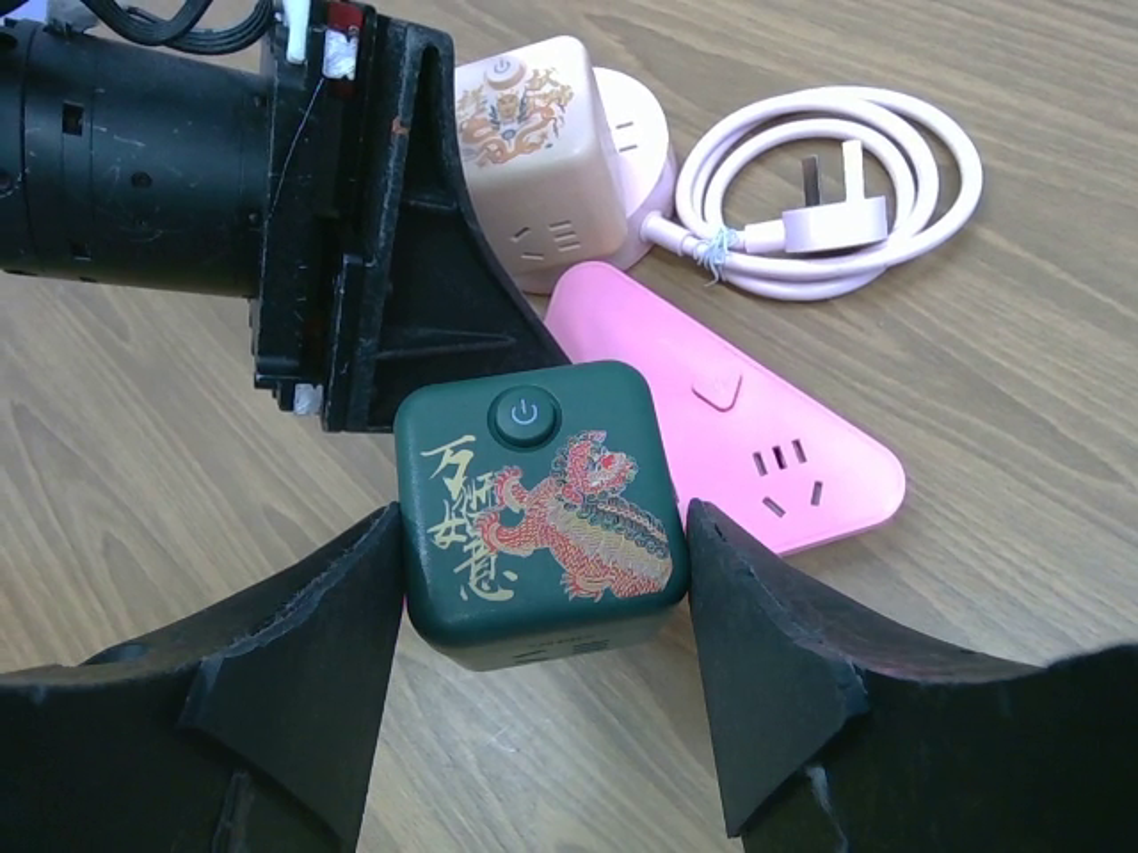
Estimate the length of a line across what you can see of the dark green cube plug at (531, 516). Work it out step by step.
Actual size ≈ 5.4 cm
Edge pixels: (405, 535), (674, 495)
Size in pixels = √((674 - 405)² + (535 - 495)²) = 272 px
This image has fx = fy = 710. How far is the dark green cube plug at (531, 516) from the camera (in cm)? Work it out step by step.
Depth = focal length · actual size / size in pixels = 710 · 5.4 / 272 = 14.1 cm
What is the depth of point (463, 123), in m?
0.220
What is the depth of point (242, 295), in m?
0.176
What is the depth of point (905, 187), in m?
0.265
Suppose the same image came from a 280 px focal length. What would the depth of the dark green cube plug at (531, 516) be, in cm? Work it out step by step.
Depth = focal length · actual size / size in pixels = 280 · 5.4 / 272 = 5.6 cm
